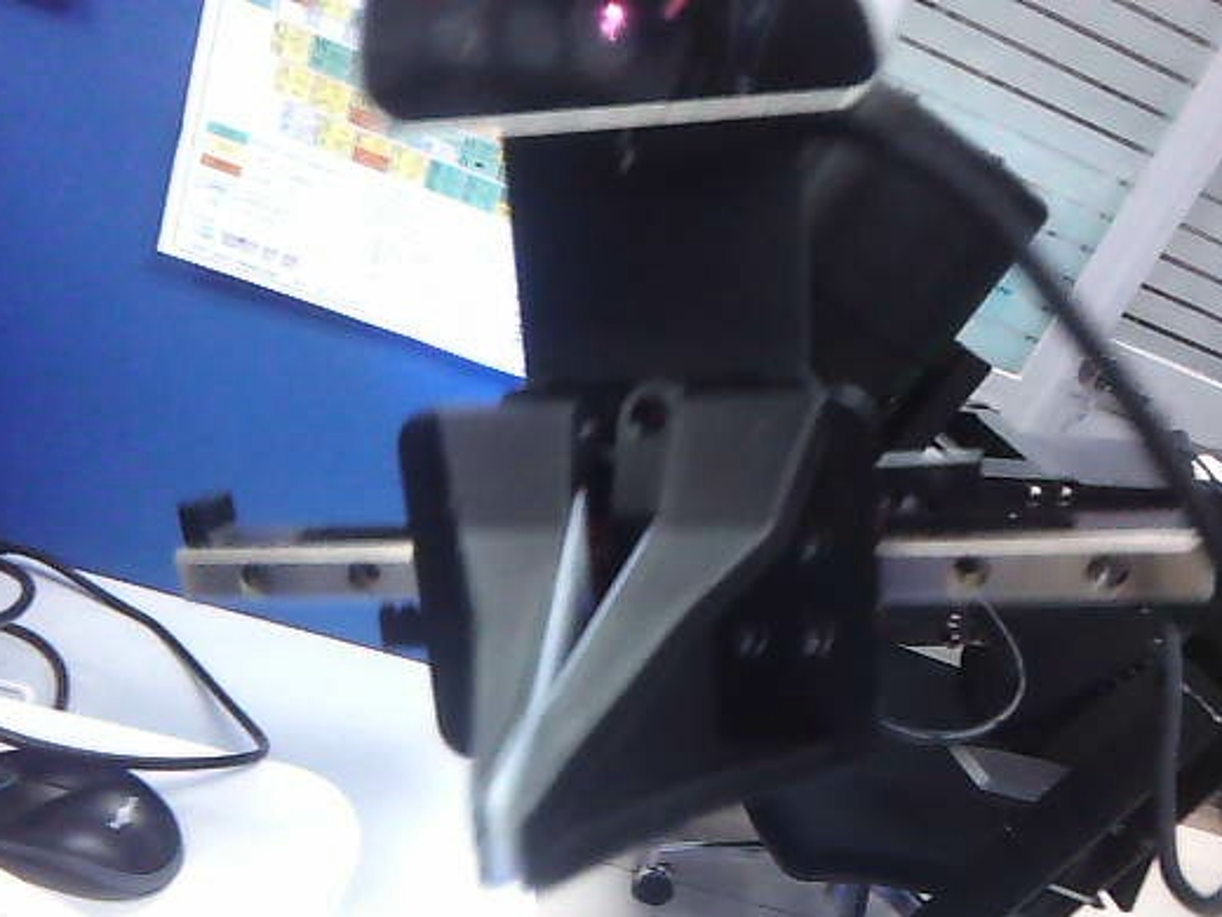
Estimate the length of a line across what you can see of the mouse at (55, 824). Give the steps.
Physical span ≈ 5.9 cm
Edge pixels: (41, 884), (72, 759)
Span in the image = √((72 - 41)² + (884 - 759)²) = 129 px
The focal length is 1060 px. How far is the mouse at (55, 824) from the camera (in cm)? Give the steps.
Depth = focal length × physical span / span in the image = 1060 × 5.9 / 129 = 48.5 cm
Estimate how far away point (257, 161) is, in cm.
59.6
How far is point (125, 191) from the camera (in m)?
0.60
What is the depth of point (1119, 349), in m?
2.02
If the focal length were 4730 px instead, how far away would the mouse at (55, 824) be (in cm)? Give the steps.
Depth = focal length × physical span / span in the image = 4730 × 5.9 / 129 = 216.3 cm
